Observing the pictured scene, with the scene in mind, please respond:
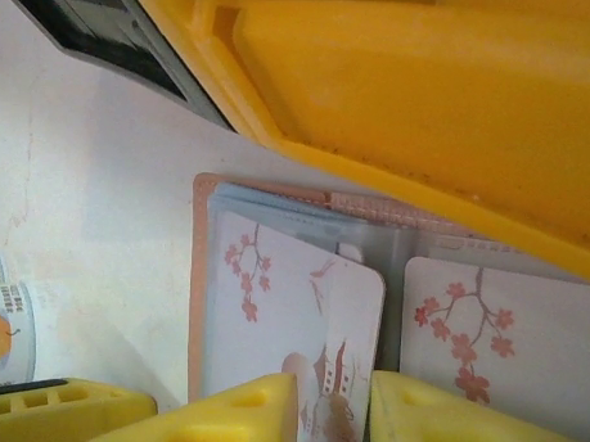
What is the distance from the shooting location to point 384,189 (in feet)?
0.204

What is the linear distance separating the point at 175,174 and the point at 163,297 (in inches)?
1.78

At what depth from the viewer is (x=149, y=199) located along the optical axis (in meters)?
0.196

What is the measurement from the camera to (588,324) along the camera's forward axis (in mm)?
74

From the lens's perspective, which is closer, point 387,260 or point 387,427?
point 387,427

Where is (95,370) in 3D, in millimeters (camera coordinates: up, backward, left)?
(-70, -243, 93)

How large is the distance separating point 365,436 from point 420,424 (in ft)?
0.121

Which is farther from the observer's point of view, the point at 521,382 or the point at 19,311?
the point at 19,311

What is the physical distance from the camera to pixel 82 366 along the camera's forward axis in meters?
0.257

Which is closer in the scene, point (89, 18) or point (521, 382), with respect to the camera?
point (521, 382)

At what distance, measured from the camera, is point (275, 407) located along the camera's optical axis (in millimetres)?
77

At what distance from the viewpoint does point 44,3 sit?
0.154 meters

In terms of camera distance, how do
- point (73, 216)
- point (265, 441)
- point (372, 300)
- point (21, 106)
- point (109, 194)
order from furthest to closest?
point (21, 106) > point (73, 216) > point (109, 194) > point (372, 300) > point (265, 441)

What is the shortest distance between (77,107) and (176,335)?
5.76 inches

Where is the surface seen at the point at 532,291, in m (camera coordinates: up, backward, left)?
(-0.012, -0.081, -0.039)

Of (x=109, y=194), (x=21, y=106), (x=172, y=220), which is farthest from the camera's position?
(x=21, y=106)

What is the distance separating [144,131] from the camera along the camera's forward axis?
200 mm

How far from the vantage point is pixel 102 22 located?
0.419 feet

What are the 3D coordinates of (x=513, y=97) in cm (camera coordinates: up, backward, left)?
(1.0, -4.0, -1.8)

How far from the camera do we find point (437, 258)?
9.4 cm

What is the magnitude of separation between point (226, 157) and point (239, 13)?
91 mm

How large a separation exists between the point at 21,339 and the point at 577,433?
0.328 metres

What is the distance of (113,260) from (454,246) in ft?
0.565
